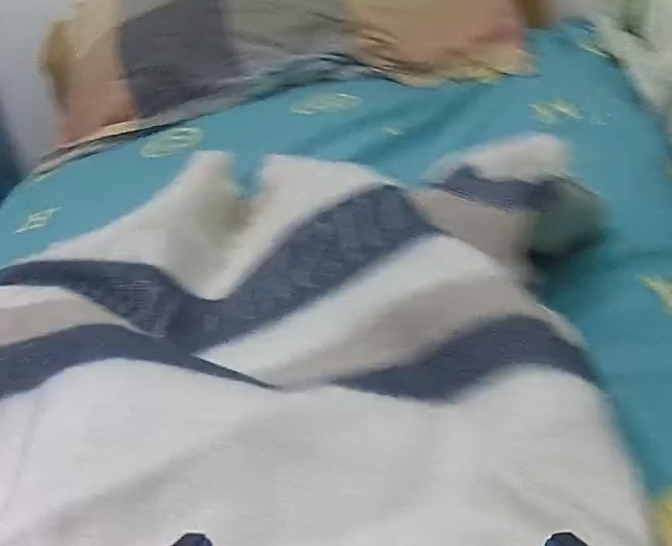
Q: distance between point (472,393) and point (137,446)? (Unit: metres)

0.146 m

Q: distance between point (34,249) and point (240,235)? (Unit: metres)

0.306 m

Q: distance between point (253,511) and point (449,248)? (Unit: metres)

0.166 m

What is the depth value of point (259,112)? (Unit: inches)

33.7 in

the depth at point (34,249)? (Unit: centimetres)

68.4 cm

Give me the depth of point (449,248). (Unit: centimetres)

35.4 cm

